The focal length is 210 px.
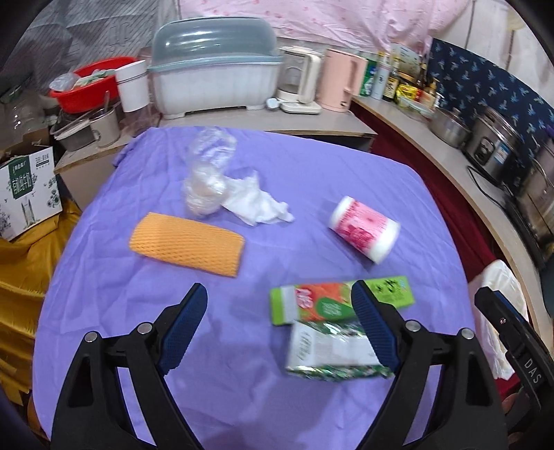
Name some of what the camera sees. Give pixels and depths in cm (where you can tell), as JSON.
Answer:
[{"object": "clear plastic bag", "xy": [208, 173]}, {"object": "dish box", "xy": [215, 69], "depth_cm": 43.4}, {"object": "orange foam net", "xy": [187, 244]}, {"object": "red basin", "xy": [90, 83]}, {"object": "green box", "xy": [332, 303], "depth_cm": 19.6}, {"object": "cardboard box", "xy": [28, 194]}]

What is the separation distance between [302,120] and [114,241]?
58.1 cm

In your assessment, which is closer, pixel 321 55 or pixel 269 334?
pixel 269 334

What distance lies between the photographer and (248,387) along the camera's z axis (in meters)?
0.16

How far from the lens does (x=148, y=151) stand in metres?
0.35

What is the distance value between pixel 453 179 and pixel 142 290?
70.1 centimetres

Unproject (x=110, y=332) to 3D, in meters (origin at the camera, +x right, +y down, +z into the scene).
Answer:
(-0.183, 0.118, 0.157)

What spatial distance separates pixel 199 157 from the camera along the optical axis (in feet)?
0.72

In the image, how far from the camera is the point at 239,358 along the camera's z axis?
0.17 metres

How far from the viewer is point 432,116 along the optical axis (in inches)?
24.40

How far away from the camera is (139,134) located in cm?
45.1

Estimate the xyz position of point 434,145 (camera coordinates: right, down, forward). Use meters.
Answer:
(0.545, -0.277, 0.555)

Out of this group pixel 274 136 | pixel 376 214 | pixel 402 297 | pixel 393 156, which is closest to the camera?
pixel 402 297

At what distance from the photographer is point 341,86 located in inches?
24.51

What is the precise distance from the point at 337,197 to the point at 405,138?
17.70 inches

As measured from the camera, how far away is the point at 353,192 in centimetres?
35.4

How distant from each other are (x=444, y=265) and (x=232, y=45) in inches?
28.58
